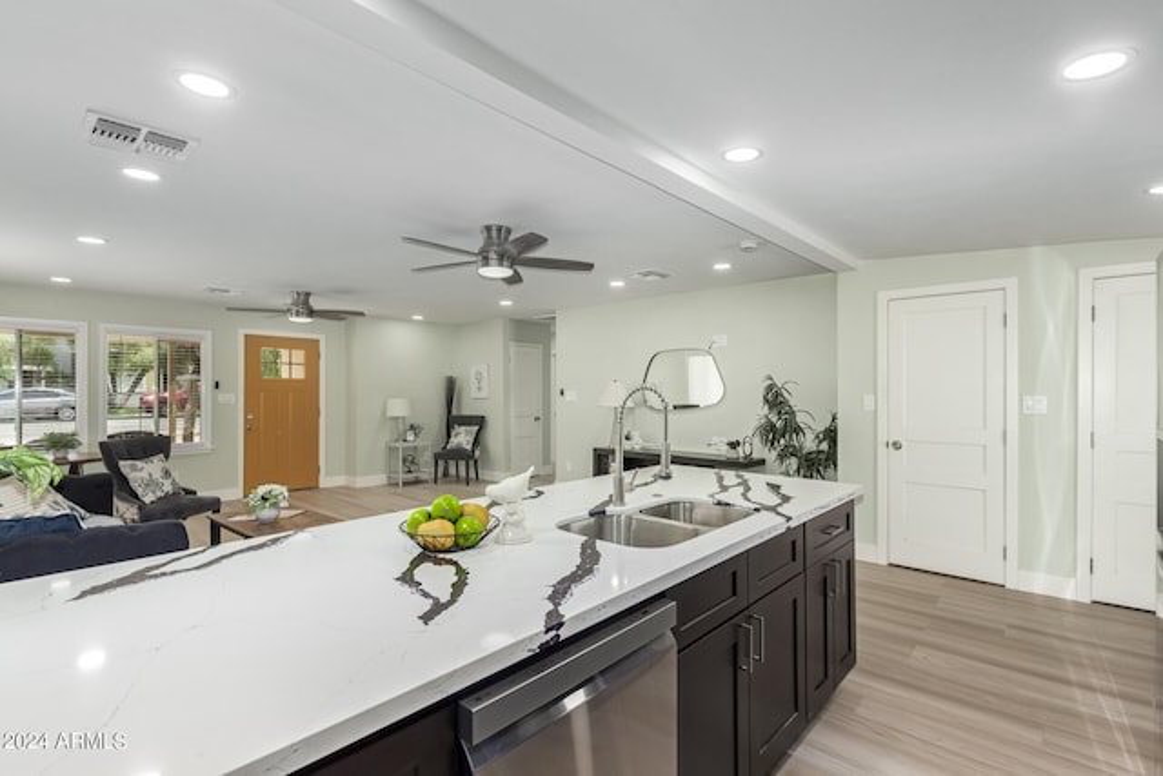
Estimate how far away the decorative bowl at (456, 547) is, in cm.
156.2
